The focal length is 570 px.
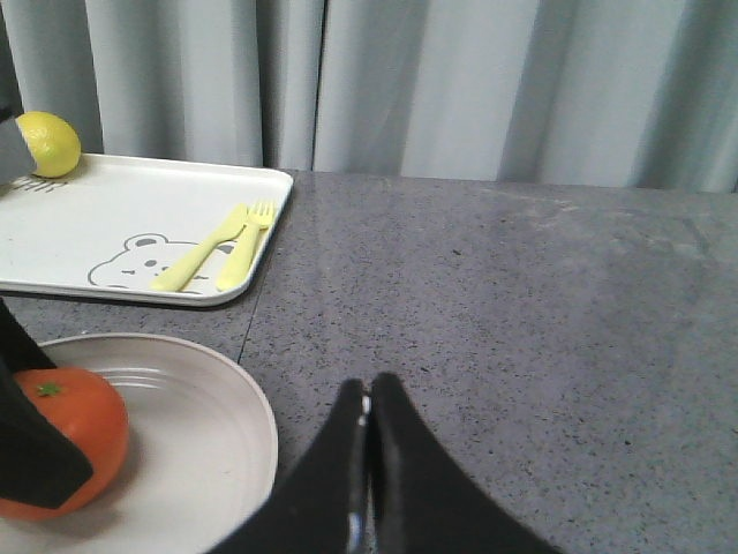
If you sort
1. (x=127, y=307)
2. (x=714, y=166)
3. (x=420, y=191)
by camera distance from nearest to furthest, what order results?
(x=127, y=307) → (x=420, y=191) → (x=714, y=166)

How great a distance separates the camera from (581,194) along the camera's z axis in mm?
678

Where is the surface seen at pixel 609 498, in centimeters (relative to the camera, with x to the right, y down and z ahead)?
(12.8, 12.3, 30.0)

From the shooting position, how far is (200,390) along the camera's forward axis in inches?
13.47

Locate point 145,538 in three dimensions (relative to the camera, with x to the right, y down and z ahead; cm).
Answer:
(-10.1, 12.6, 26.3)

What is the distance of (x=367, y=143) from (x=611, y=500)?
49.7 centimetres

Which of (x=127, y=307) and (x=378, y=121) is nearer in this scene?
(x=127, y=307)

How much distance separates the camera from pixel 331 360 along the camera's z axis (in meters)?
0.382

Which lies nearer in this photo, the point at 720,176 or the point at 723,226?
the point at 723,226

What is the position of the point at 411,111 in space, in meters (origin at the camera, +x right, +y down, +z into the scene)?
(0.055, -0.182, 0.681)

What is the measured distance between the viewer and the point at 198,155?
0.704 meters

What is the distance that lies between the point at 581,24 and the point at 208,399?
56.3 cm

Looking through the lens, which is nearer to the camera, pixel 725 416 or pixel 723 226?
pixel 725 416

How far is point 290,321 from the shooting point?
41.8 cm

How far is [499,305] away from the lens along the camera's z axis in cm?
45.5

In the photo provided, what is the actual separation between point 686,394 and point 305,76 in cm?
48.6

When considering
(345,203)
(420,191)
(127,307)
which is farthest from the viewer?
(420,191)

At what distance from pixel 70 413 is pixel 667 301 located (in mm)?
444

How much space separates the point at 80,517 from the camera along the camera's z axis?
270 millimetres

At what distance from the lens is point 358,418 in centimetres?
9.3

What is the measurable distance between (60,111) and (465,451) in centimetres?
63.1

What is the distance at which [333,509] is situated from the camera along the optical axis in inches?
2.73

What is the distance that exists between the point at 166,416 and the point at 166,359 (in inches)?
1.35
